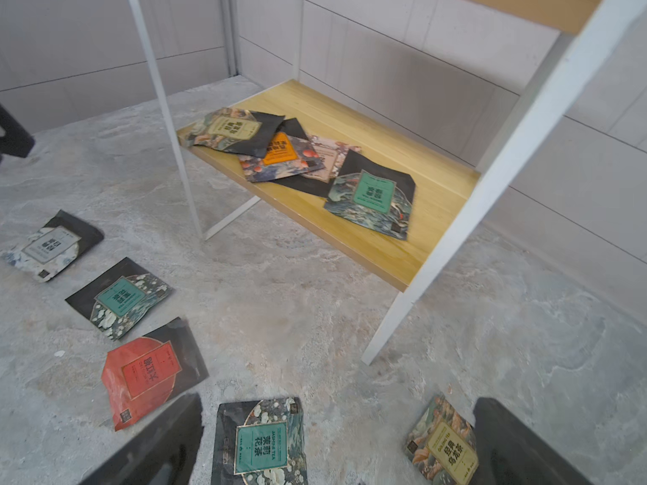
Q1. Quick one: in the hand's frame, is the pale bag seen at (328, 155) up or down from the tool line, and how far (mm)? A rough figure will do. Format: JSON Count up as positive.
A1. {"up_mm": 30}

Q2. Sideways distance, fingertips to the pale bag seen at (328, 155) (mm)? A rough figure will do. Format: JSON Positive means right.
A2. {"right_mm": -12}

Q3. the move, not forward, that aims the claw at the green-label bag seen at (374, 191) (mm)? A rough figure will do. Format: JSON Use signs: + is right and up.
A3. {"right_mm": 36, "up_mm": 6}

